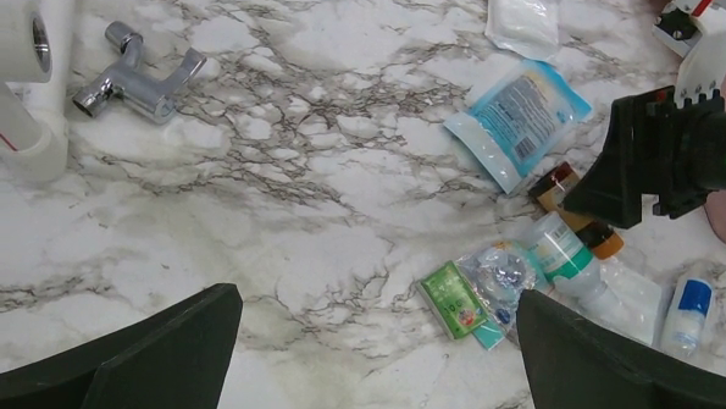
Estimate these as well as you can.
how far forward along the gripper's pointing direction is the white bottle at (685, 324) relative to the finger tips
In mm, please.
Projected onto the approach axis, the distance from the fingertips to the white bottle at (685, 324) comes to 153 millimeters.
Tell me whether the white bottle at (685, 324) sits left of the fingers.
no
